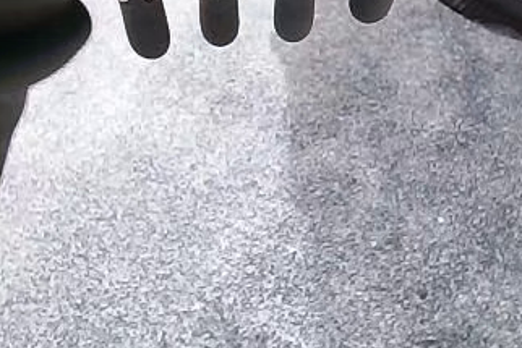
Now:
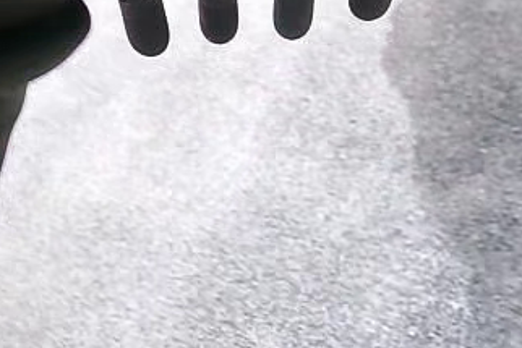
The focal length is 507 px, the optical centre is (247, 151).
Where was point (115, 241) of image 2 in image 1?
out of view
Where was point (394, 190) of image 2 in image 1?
[258, 146]
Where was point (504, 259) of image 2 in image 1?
[339, 213]
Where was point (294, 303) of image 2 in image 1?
[148, 240]
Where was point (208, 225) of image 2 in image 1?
[76, 163]
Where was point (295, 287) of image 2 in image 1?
[152, 226]
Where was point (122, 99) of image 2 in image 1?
hidden
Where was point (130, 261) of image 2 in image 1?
out of view
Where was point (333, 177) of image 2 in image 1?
[204, 129]
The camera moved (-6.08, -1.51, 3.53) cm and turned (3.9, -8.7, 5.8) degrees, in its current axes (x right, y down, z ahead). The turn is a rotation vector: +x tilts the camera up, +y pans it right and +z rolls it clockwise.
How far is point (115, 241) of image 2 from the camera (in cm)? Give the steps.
In image 1: out of view, so can't triangulate
Depth ≈ 61.4 cm
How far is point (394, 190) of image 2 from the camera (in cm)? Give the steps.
In image 1: (258, 146)
Lens distortion: small
Corrected for the turn = (258, 146) rotated by (-3.9, 8.7, -5.8) degrees = (337, 176)
Parallax in x = 337 − 394 = -57 px
Pixels from centre = 337 − 247 = 90 px
Depth = (focal length × move right − pixels from centre × move ahead) / parallax = (507 × (-6.08) − 90 × 3.53) / (-57) = (-3082.56 − 317.7) / (-57) = -3400.26 / (-57) = 59.7 cm
